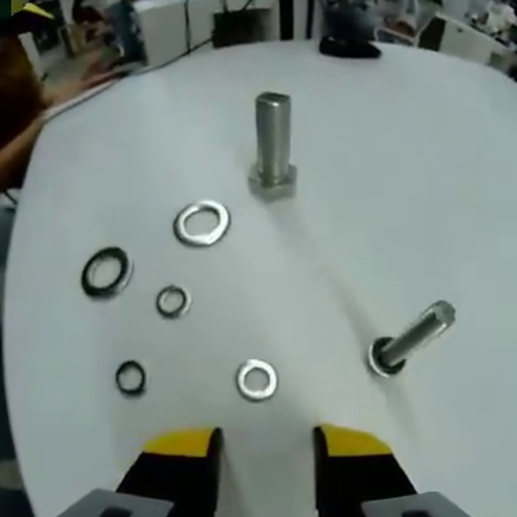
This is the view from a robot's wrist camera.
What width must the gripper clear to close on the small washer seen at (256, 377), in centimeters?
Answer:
1.9 centimeters
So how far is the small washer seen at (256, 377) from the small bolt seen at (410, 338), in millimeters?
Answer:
71 millimeters
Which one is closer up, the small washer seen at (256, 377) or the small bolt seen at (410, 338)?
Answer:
The small bolt
